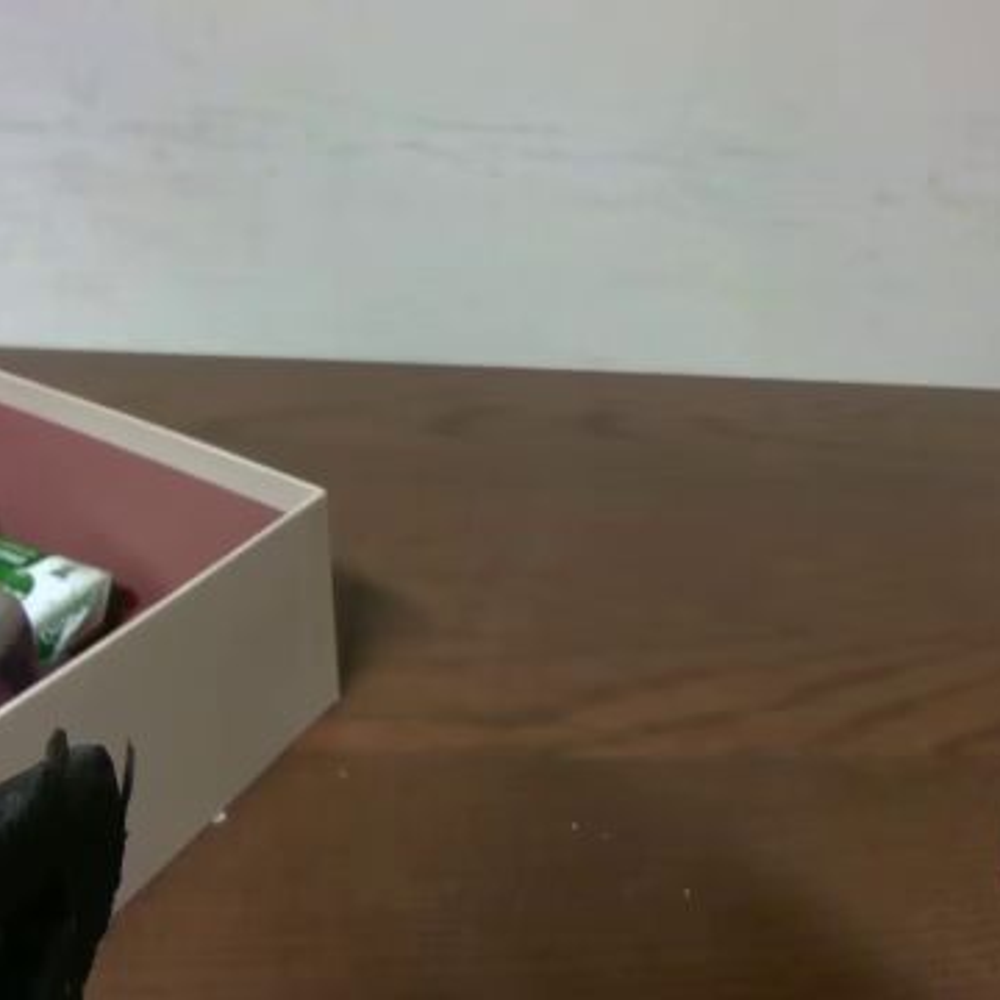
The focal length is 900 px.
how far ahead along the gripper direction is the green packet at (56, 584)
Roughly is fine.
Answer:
Estimated 22 cm.
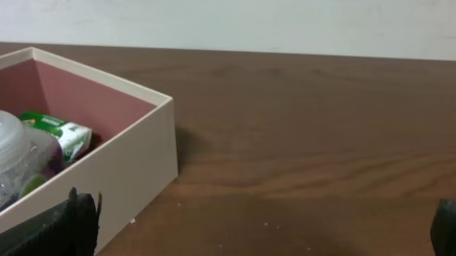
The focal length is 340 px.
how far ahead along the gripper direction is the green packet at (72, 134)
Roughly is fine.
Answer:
Estimated 22 cm.
